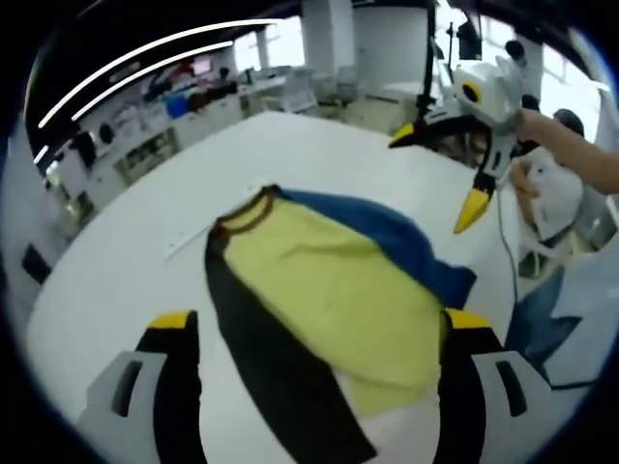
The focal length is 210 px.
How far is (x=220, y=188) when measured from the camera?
484 millimetres

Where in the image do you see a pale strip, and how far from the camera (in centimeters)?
[181, 244], 35.9 centimeters

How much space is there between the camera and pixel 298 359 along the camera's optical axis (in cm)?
21.1

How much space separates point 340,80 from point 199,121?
7.638 ft

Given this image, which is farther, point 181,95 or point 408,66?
point 408,66

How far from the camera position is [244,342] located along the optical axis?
0.743 ft

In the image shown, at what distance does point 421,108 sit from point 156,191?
102.5 centimetres

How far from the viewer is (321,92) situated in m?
2.915

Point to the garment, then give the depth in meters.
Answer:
(319, 309), 0.256 meters

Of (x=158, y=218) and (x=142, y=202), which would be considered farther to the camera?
(x=142, y=202)

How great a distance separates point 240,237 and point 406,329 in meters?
0.310

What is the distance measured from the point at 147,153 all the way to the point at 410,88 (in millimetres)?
4576

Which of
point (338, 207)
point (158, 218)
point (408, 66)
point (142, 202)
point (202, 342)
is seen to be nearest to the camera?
point (202, 342)

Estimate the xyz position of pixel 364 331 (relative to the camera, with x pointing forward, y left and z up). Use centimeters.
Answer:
(23.1, -5.9, -13.2)

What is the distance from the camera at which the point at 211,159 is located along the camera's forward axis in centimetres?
61.5

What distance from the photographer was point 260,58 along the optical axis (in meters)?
4.094

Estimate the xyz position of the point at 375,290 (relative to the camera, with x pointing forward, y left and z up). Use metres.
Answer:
(0.269, -0.082, -0.089)

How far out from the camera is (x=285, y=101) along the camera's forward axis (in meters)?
1.807

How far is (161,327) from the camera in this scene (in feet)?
0.219
